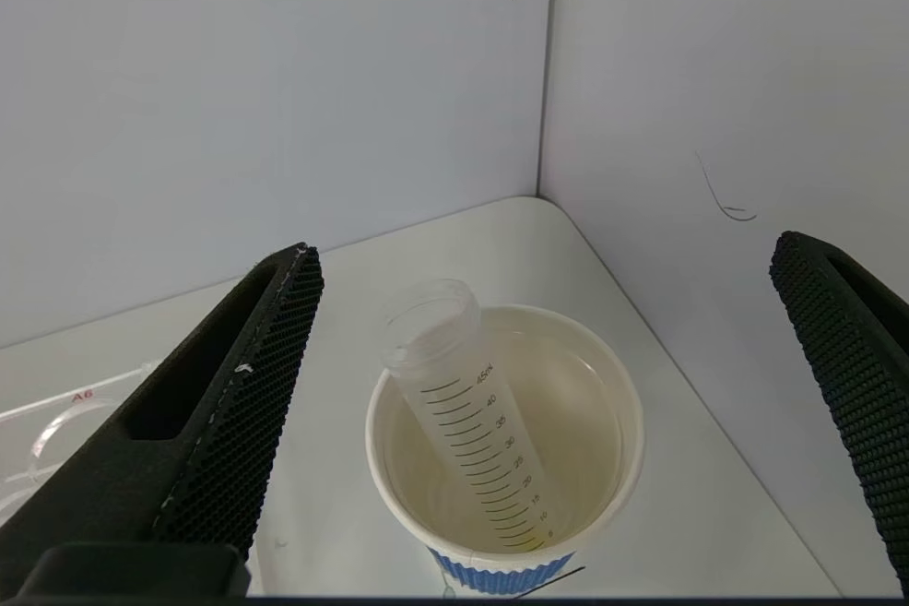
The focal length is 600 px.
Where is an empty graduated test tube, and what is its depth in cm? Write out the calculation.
Location: (467, 403)
Edges: (426, 436), (515, 401)
Size in pixels = √((515 - 426)² + (436 - 401)²) = 96 px
Real size ≈ 2.8 cm
Distance = focal length · real size / size in pixels = 600 · 2.8 / 96 = 17.5 cm
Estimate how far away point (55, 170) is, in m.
0.24
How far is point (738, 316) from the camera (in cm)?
22.4
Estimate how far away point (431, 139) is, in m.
0.31
